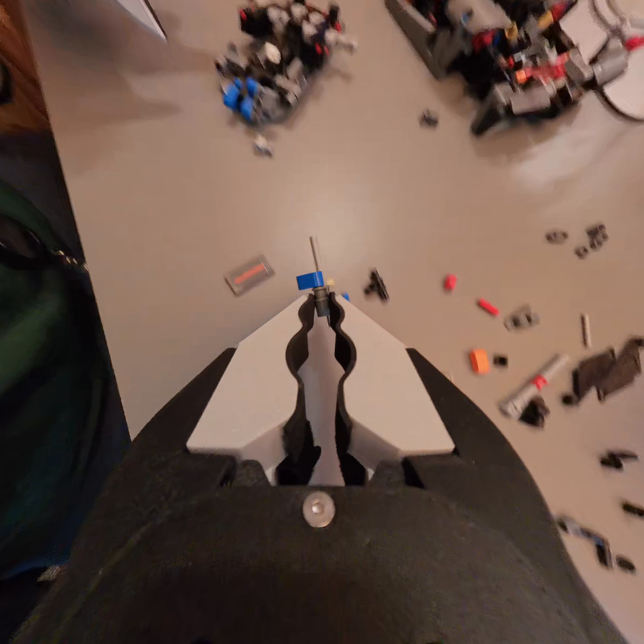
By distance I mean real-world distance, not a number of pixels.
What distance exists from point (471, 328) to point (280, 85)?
9.27 inches

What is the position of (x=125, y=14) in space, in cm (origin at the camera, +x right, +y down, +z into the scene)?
(-17.2, -26.9, 23.6)

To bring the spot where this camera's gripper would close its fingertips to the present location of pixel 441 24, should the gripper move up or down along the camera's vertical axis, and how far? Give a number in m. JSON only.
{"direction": "up", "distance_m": 0.252}

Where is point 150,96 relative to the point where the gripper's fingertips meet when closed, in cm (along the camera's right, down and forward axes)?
(-14.1, -16.9, 6.9)

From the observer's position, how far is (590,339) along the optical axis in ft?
0.652

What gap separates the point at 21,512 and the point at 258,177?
294 millimetres

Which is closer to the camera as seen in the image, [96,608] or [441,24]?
[96,608]

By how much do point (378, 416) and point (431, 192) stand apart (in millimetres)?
209

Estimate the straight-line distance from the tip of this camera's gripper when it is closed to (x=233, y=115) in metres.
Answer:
0.185

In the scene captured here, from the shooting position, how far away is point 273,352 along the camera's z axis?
92 millimetres

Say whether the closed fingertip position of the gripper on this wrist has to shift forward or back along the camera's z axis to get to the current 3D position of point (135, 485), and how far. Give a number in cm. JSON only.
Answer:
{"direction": "back", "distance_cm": 9.6}

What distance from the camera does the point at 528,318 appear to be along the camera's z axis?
0.196 metres

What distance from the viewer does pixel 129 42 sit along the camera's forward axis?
23.0 cm

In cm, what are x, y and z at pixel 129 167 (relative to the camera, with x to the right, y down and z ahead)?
(-14.8, -11.8, 20.7)

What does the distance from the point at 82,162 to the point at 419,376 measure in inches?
11.07

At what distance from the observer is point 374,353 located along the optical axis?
0.303ft

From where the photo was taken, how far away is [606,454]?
0.599 ft

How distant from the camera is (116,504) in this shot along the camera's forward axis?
0.174 ft

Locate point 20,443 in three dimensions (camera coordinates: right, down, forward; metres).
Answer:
(-0.186, 0.075, 0.166)

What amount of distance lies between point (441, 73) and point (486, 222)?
5.57 inches

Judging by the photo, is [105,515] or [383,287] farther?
[383,287]

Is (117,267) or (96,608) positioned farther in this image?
(117,267)

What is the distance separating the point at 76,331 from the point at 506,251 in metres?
0.328

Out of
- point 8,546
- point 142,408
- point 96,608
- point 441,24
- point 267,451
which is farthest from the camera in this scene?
point 441,24

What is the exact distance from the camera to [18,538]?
0.654 ft

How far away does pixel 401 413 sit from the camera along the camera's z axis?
0.072 metres

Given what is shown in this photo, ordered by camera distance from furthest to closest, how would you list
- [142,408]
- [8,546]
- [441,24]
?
[441,24] > [8,546] > [142,408]
